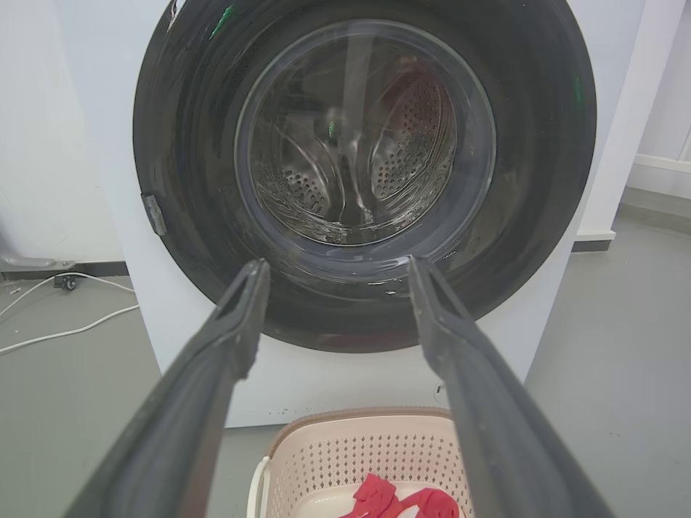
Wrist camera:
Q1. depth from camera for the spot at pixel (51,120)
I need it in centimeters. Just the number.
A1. 86.9

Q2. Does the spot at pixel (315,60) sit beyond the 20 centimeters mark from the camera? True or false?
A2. True

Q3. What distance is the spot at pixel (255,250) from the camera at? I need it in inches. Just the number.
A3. 17.8

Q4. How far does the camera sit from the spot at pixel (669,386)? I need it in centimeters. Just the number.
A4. 73.9

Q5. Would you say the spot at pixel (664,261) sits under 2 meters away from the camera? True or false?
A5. True

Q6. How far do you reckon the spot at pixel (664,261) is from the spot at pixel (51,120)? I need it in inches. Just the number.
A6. 75.0

